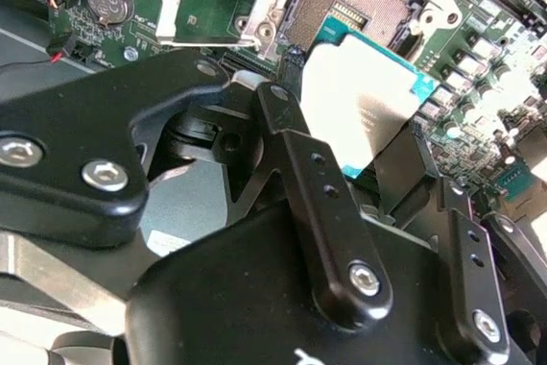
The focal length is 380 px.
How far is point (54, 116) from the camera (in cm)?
6.3
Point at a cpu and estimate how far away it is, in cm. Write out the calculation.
Location: (367, 88)
Endpoints: (308, 55), (396, 132)
Apparent span = √((396 - 308)² + (132 - 55)²) = 117 px
Physical span ≈ 4.1 cm
Depth = focal length · physical span / apparent span = 380 · 4.1 / 117 = 13.3 cm
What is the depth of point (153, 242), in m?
0.17
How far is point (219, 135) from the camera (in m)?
0.10
